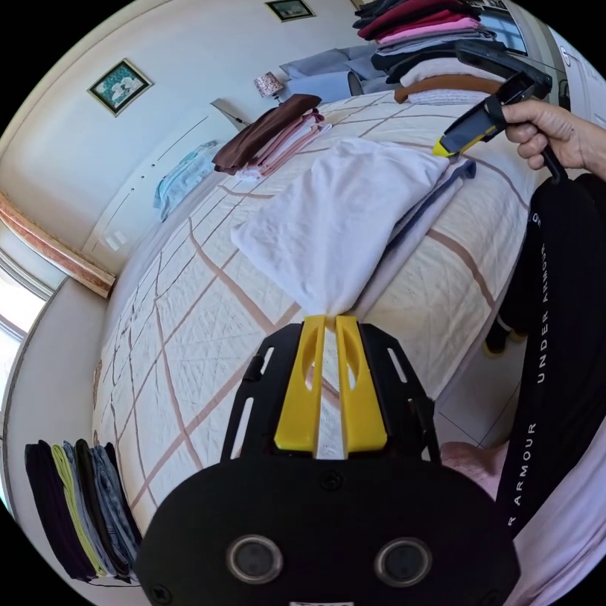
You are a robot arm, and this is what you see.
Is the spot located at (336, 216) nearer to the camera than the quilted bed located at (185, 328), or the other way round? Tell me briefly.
Should be the spot located at (336, 216).
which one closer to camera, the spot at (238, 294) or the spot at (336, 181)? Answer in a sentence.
That's the spot at (336, 181).
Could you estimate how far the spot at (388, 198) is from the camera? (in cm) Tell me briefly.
Approximately 19.2 cm.
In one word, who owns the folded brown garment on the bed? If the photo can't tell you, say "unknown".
Unknown
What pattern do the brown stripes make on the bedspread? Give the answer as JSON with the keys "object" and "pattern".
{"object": "bedspread", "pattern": "crisscross lines"}
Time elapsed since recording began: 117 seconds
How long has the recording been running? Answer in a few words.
117 seconds
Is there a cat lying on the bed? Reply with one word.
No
